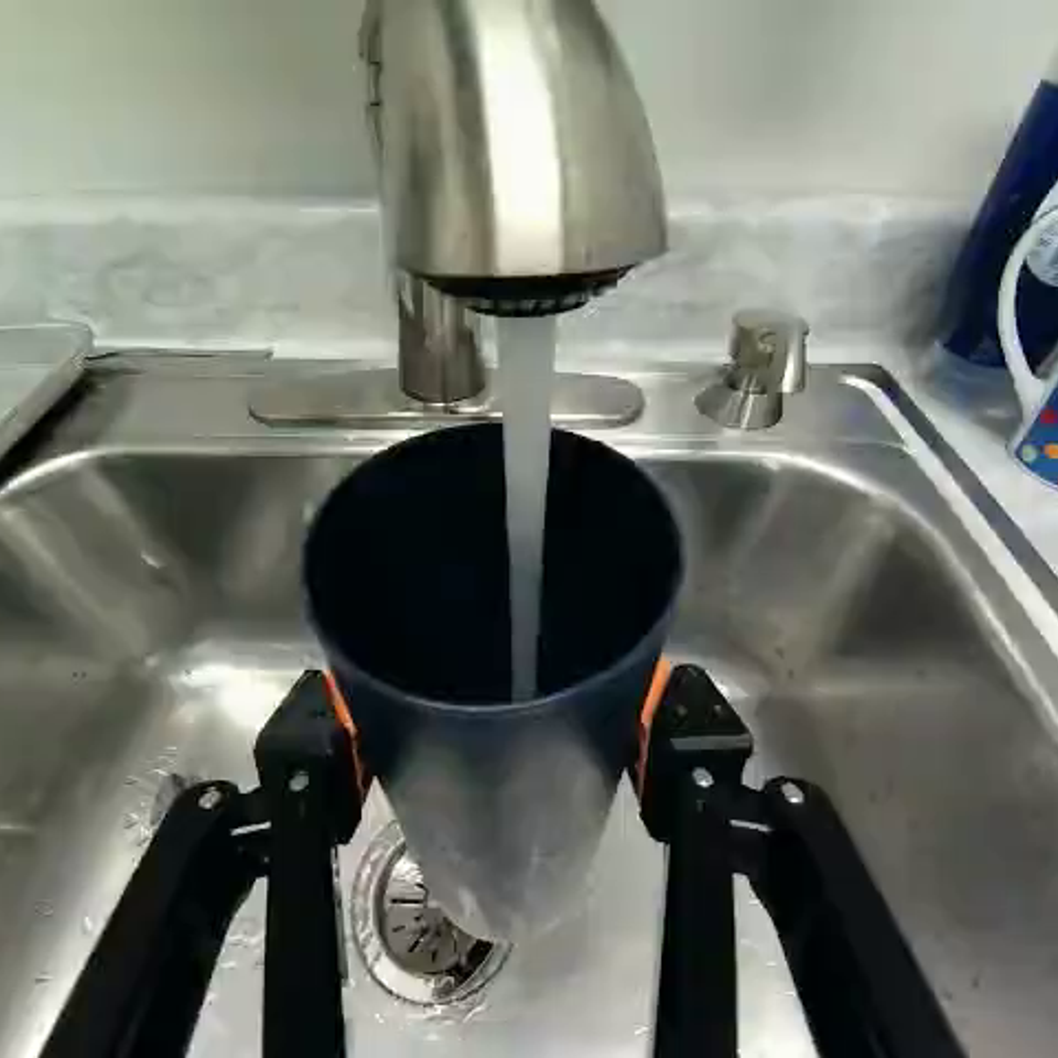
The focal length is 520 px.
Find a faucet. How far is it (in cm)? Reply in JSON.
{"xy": [521, 155], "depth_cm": 8.3}
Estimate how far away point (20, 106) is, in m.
0.313
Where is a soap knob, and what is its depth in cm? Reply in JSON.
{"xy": [761, 364], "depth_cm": 30.8}
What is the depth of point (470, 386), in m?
0.320
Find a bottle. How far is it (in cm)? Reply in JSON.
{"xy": [1015, 212], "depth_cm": 27.3}
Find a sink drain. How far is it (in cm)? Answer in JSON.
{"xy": [422, 915], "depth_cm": 34.9}
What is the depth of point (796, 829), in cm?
10.9
